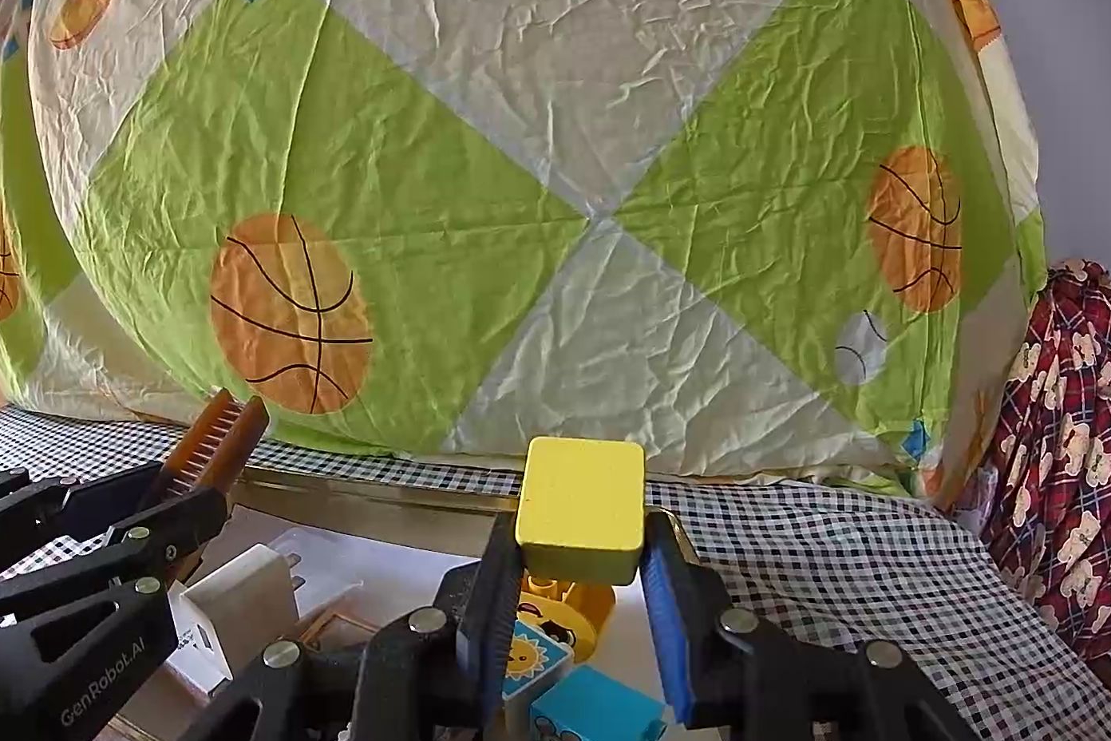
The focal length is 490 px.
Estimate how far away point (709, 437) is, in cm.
39.7
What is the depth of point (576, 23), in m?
0.293
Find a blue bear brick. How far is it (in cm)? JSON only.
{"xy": [601, 731], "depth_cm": 13.9}
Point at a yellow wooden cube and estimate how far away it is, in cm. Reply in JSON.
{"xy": [579, 529], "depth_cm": 10.7}
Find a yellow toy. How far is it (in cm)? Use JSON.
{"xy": [570, 612], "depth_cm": 19.3}
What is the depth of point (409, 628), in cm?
7.3
